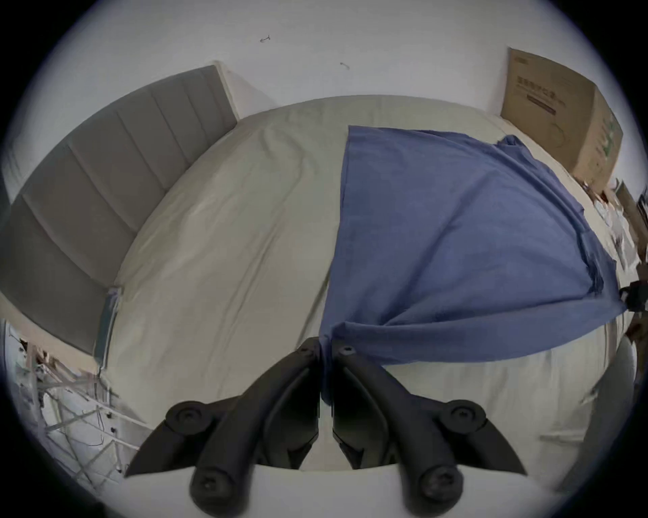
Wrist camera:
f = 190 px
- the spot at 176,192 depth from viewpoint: 38.6 centimetres.
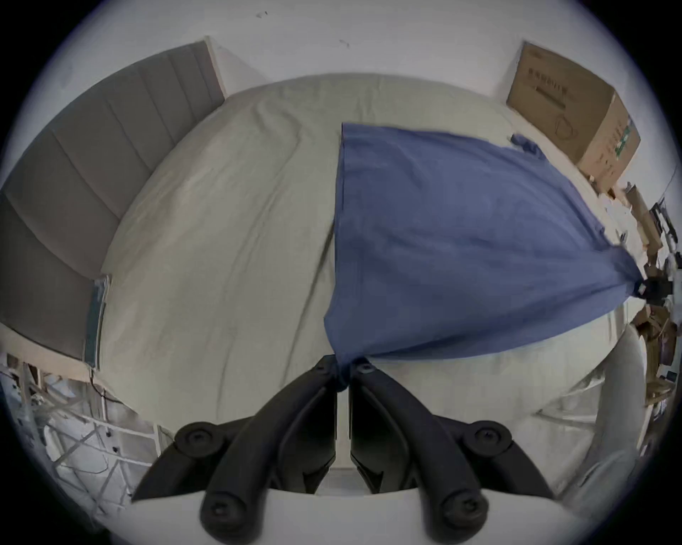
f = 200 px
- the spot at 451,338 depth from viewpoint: 14.6 centimetres.
